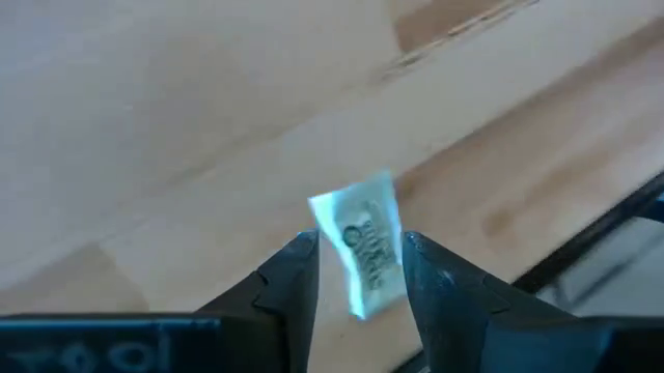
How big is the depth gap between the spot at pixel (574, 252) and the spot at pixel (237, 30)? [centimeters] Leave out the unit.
10.4

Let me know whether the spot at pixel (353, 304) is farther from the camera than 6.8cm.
Yes.

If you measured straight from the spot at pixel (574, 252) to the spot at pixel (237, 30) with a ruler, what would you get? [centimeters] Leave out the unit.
22.8

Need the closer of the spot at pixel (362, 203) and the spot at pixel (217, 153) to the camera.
spot at pixel (217, 153)

